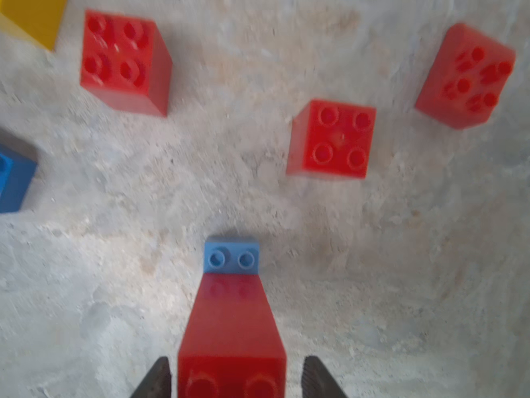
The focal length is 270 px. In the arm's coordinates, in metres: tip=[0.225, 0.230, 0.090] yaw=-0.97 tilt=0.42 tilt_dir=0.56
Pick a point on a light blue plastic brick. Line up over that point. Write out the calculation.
Light blue plastic brick: pixel (231, 256)
Where the gripper would land: (239, 366)
Offset right in the image: about -0.004 m
Offset up in the image: about 0.024 m
Image right, in the arm's axes = (cos(yaw), sin(yaw)) = (cos(-0.97), sin(-0.97)) = (0.565, -0.825)
Image up, in the arm's axes = (-sin(yaw), cos(yaw)) = (0.825, 0.565)
Move = offset right * image right + offset up * image up = -0.004 * (0.565, -0.825) + 0.024 * (0.825, 0.565) = (0.018, 0.017) m
Target = tip + move = (0.225, 0.230) + (0.018, 0.017) = (0.243, 0.247) m
Distance to move = sqrt(0.018^2 + 0.017^2) = 0.025 m
Lined up before moving (within 0.02 m)? 0.025 >= 0.02, so no
